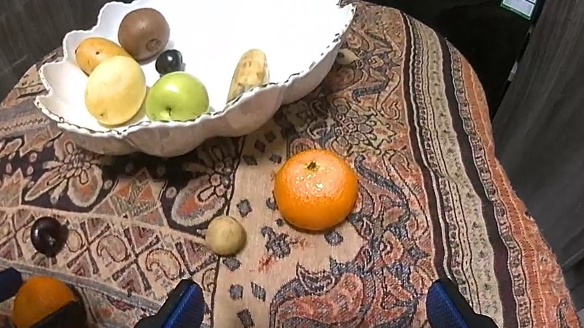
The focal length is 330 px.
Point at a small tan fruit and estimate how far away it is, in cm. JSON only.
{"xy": [225, 234], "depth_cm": 17.5}
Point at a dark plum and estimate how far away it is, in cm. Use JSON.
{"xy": [48, 234], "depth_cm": 17.2}
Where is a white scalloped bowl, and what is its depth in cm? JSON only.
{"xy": [230, 117], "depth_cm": 17.7}
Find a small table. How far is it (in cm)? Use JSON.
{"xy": [443, 156], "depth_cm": 23.1}
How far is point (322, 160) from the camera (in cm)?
18.0
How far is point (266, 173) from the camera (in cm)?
22.1
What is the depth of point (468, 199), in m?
0.20
